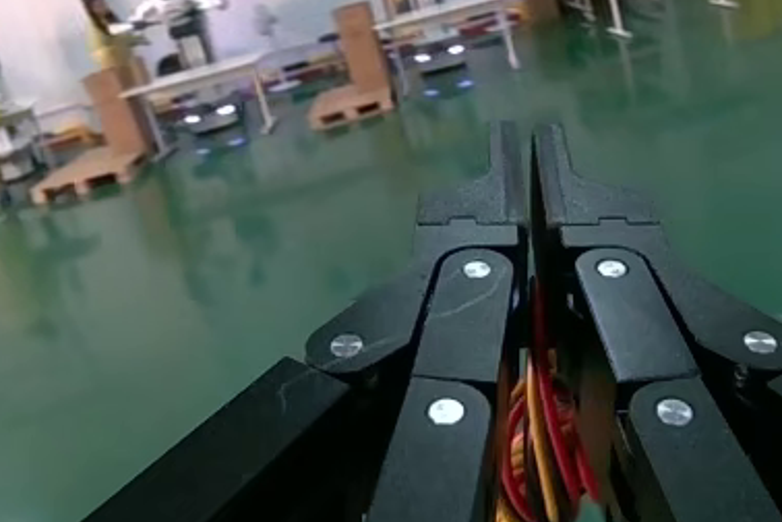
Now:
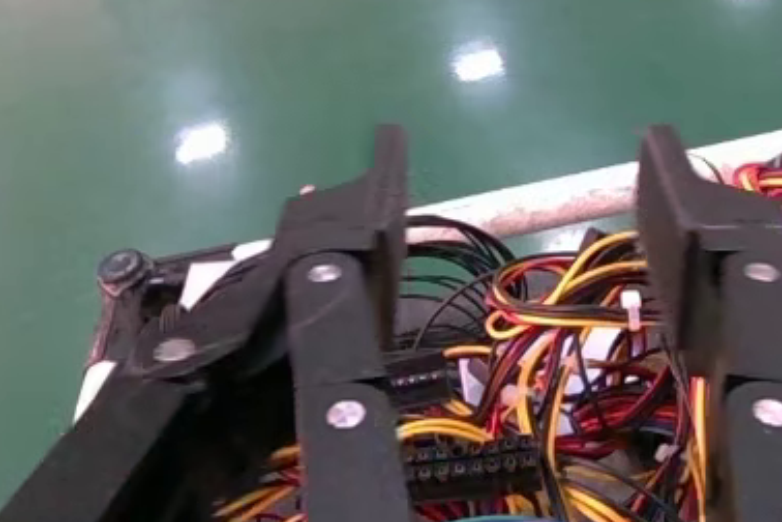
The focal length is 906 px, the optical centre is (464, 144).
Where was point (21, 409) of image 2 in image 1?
out of view
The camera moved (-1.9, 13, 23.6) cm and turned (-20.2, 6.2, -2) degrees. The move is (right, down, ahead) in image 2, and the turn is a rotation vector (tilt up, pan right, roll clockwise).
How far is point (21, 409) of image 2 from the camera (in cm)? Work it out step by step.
Same point in image 1: out of view, so can't triangulate
Depth ≈ 168.3 cm
